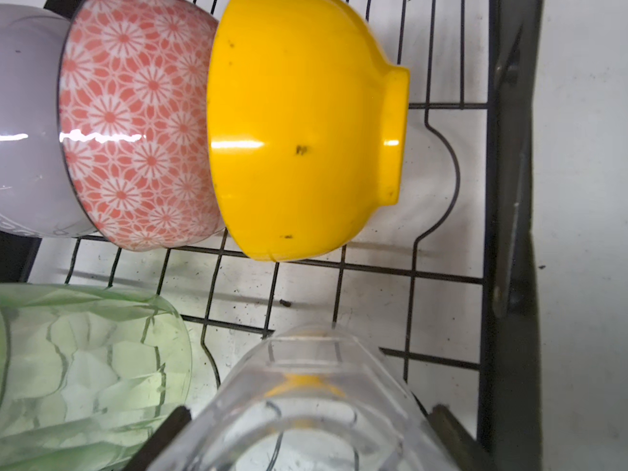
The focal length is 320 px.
Depth of pixel (x=561, y=59) from the viewer, in cm? A rough figure will do. Return JSON.
Answer:
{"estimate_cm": 20}
Looking at this photo, what's the depth of pixel (x=211, y=467), in cm? A rough figure will do. Return JSON.
Answer:
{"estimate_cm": 7}
Estimate how far from the lens pixel (x=248, y=63) is. I need it in cm. A rough figure will do. Return JSON.
Answer:
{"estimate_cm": 10}
In terms of distance from the camera, does pixel (x=282, y=136) exceed pixel (x=64, y=291)? Return JSON.
Answer:
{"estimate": false}
Estimate depth: pixel (x=324, y=100). I need it in cm. A rough figure will do. Return JSON.
Answer:
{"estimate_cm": 10}
Is the camera more than 6 cm away from pixel (x=55, y=332)? Return JSON.
Answer:
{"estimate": true}
How far is pixel (x=282, y=136) located from pixel (x=64, y=291), in cm? A rough figure will do. Return JSON.
Answer:
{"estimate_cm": 11}
